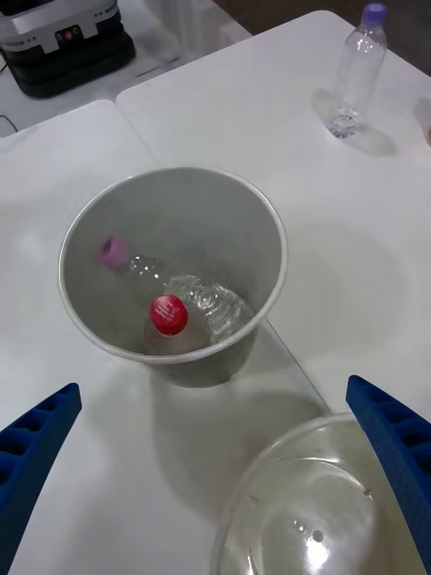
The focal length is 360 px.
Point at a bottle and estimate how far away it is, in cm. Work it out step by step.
Position in the image: (363, 57)
Edge pixels: (339, 64), (377, 76)
Size in the image = √((377 − 339)² + (76 − 64)²) = 40 px
Physical size ≈ 6.8 cm
Depth = focal length × physical size / size in the image = 360 × 6.8 / 40 = 61.2 cm
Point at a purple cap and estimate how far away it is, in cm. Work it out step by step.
Position in the image: (112, 252)
Edge pixels: (107, 267), (121, 239)
Size in the image = √((121 − 107)² + (267 − 239)²) = 31 px
Physical size ≈ 3.6 cm
Depth = focal length × physical size / size in the image = 360 × 3.6 / 31 = 41.8 cm
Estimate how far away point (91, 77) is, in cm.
203.1
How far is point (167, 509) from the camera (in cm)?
41.9
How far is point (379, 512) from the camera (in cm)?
38.7
